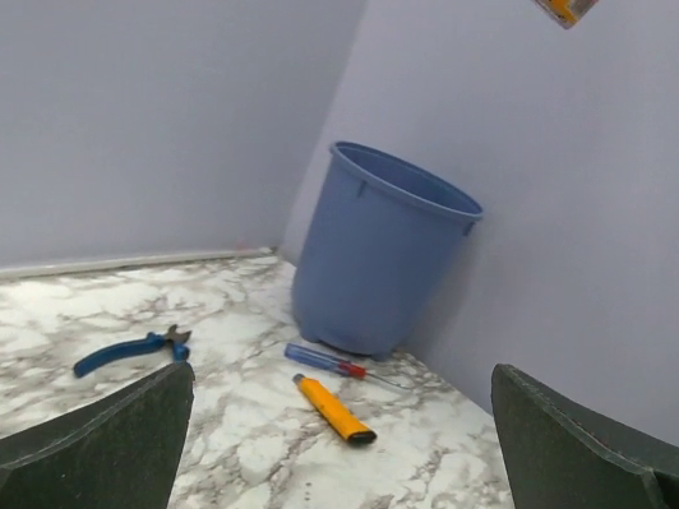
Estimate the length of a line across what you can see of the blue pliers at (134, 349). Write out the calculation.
Real size: about 11.5 cm
Edges: (84, 357), (186, 341)
Apparent size = sqrt((186 - 84)^2 + (357 - 341)^2) = 103 px
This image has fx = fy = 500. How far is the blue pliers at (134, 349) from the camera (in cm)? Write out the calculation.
Distance from the camera = focal length * real size / apparent size = 500 * 11.5 / 103 = 55.8 cm
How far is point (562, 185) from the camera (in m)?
0.730
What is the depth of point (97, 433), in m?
0.095
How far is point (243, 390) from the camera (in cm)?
61.3
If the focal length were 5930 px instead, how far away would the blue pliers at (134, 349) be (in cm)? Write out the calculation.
Distance from the camera = focal length * real size / apparent size = 5930 * 11.5 / 103 = 662.1 cm
